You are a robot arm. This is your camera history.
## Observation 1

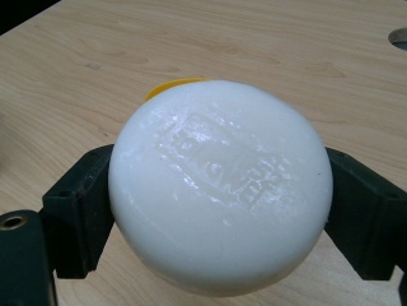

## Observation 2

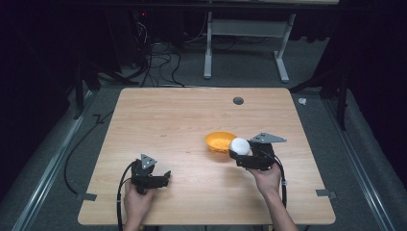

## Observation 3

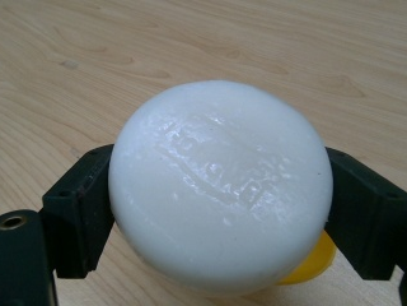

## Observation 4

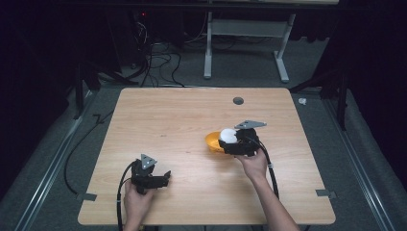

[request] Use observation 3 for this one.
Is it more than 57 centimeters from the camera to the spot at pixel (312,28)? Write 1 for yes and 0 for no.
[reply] 0
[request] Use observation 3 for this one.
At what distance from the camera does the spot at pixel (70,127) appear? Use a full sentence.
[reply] By my estimate, the spot at pixel (70,127) is 24.4 centimeters from the camera.
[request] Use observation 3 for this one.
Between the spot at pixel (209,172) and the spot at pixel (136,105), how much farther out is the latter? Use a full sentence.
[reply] Along the optical axis, the spot at pixel (136,105) is offset behind the spot at pixel (209,172) by 18.0 centimeters.
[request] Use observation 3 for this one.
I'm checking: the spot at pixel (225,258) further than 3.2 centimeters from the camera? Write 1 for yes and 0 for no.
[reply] 1
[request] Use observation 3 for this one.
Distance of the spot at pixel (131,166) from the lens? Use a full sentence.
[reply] The spot at pixel (131,166) appears at a camera distance of 7.6 centimeters.
